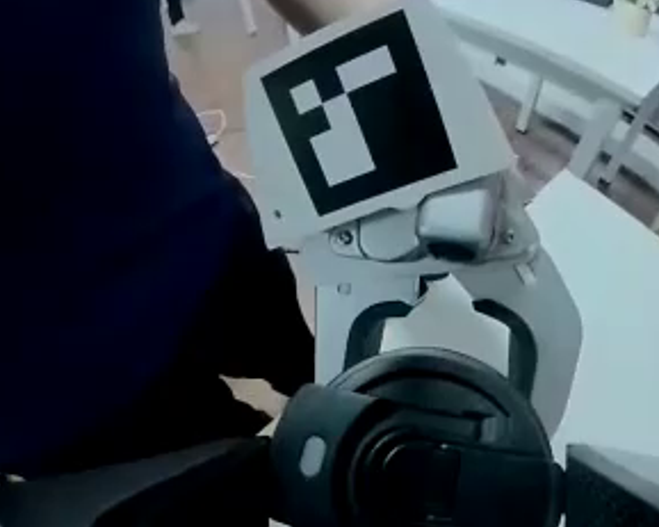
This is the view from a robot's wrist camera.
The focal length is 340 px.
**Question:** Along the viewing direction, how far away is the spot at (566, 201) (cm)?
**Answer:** 33.6

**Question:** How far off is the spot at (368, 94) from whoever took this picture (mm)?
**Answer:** 97

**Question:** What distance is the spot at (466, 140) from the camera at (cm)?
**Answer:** 9.1

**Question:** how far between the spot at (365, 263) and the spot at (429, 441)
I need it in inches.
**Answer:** 3.0

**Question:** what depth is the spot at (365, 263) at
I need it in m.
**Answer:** 0.140

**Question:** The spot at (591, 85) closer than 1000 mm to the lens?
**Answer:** yes

